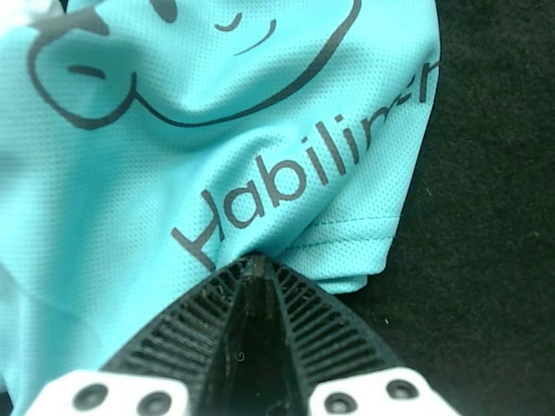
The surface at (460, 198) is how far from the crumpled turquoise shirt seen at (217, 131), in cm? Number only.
8.8
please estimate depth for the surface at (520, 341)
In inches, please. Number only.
5.1
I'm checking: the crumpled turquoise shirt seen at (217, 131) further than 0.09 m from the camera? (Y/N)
Y
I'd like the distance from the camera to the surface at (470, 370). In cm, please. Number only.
13.1
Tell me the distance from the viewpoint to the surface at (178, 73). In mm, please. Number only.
131
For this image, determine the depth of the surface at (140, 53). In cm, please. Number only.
12.4
